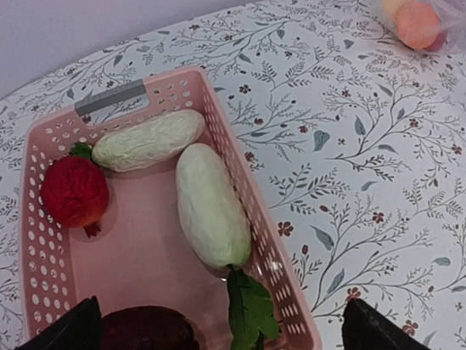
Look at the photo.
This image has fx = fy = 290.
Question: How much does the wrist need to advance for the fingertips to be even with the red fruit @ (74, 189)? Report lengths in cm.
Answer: Approximately 15.2 centimetres.

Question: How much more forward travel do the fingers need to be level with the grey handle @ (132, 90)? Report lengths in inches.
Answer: About 9.1 inches, forward only.

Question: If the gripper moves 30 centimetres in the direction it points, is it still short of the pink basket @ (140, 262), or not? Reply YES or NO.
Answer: NO

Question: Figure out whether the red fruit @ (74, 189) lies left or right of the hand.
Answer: Going by the photo, left.

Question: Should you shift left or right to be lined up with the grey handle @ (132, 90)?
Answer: That's left.

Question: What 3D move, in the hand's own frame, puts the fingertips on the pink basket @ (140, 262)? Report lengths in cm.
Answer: The gripper should go 8.1 centimetres left, 11.0 centimetres down and 14.3 centimetres forward.

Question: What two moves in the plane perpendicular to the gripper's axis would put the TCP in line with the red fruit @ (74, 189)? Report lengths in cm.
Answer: Aligning the claw with the red fruit @ (74, 189) in the gripper frame takes 13.8 centimetres left and 3.3 centimetres down.

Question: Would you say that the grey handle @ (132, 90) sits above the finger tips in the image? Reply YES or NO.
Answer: YES.

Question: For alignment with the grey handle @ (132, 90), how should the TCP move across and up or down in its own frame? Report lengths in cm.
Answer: In the gripper's own frame, pointing the fingers straight at the grey handle @ (132, 90) calls for a shift of 9.4 centimetres left and 4.2 centimetres up.

